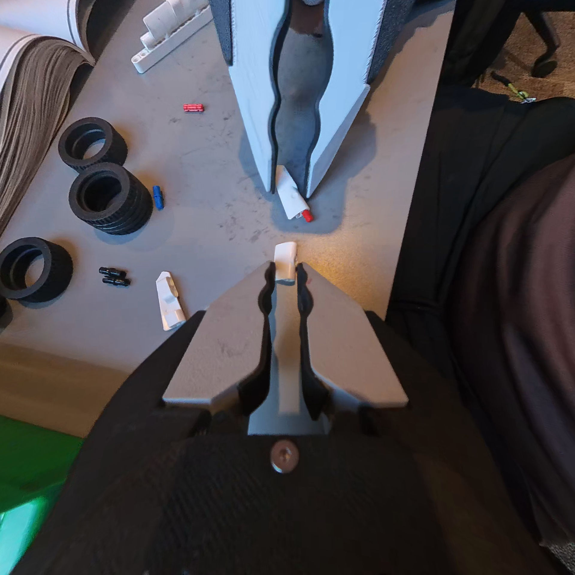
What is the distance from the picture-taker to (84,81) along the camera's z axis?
0.205 metres

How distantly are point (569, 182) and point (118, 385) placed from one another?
323mm

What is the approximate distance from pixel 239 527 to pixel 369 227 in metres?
0.154

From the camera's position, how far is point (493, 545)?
39mm

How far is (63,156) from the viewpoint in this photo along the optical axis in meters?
0.171

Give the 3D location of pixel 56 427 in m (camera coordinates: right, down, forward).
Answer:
(-0.141, 0.085, 0.147)

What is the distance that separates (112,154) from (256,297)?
0.549ft

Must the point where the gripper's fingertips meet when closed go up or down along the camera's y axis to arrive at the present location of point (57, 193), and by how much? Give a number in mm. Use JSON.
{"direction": "up", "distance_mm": 56}

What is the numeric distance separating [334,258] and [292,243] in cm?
2.8

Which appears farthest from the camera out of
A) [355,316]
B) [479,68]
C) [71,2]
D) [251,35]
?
[479,68]

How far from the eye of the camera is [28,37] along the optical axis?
0.550 ft

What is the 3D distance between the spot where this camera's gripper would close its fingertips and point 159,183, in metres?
0.115

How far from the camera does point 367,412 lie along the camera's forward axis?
62 mm

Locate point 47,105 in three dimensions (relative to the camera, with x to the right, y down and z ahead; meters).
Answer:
(-0.183, -0.139, 0.184)

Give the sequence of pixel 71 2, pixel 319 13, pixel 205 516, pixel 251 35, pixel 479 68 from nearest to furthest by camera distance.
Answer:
pixel 205 516
pixel 251 35
pixel 319 13
pixel 71 2
pixel 479 68

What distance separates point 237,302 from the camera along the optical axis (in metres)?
0.100

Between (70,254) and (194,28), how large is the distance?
211 millimetres

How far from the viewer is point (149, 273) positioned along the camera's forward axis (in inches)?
6.43

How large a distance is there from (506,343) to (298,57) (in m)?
0.267

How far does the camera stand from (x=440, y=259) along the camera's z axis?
0.247 m

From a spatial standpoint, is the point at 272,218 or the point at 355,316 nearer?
the point at 355,316

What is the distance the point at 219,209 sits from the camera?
16.9 centimetres

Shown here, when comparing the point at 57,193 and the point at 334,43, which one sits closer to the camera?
the point at 334,43

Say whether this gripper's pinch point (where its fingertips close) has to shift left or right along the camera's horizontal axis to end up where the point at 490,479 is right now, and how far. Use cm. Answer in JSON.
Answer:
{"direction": "right", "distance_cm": 4.2}

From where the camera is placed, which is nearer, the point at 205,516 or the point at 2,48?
the point at 205,516

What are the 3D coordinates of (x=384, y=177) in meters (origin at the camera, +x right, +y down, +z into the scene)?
(0.066, -0.074, 0.163)

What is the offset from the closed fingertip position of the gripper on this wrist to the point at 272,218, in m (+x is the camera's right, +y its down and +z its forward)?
(-0.010, -0.032, 0.012)
